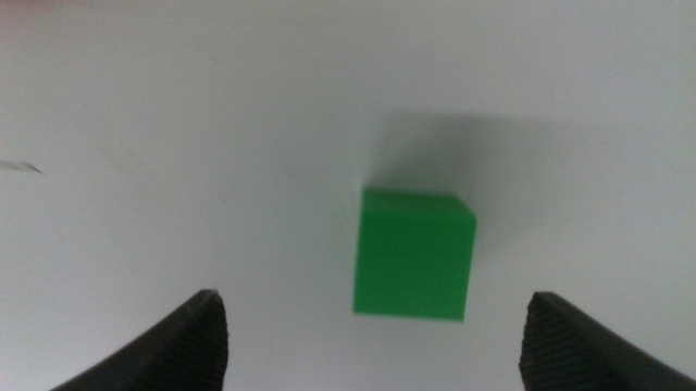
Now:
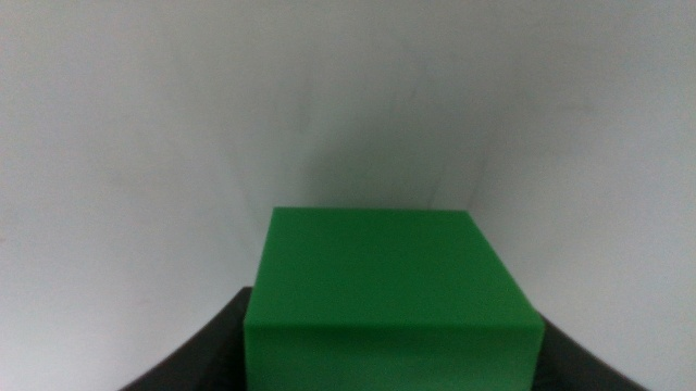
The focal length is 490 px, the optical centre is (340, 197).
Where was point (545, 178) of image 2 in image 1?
[516, 191]
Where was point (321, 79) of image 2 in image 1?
[397, 126]
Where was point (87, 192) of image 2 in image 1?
[269, 174]
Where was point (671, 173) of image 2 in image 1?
[591, 195]
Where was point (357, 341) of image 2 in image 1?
[410, 236]
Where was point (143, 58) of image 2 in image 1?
[311, 108]
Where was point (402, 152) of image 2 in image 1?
[437, 168]
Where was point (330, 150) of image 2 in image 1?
[398, 163]
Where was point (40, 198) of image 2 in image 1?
[244, 174]
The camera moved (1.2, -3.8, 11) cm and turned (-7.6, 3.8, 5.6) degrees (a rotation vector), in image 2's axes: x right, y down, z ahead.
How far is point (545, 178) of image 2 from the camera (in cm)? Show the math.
In image 1: (516, 191)
Lens distortion: small
Without the rotation = (516, 191) rotated by (7.6, -3.8, -5.6) degrees = (478, 111)
Disparity in x = 478 - 545 = -67 px
Pixels from centre = 478 - 340 = 138 px
Depth = (focal length * move right - pixels from centre * move ahead) / disparity = (490 * 1.2 - 138 * 11) / (-67) = (588 - 1518) / (-67) = -930 / (-67) = 13.9 cm
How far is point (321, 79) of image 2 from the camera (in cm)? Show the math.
In image 1: (397, 126)
Lens distortion: small
Without the rotation = (397, 126) rotated by (7.6, -3.8, -5.6) degrees = (355, 55)
Disparity in x = 355 - 321 = 34 px
Pixels from centre = 355 - 340 = 15 px
Depth = (focal length * move right - pixels from centre * move ahead) / disparity = (490 * 1.2 - 15 * 11) / 34 = (588 - 165) / 34 = 423 / 34 = 12.4 cm
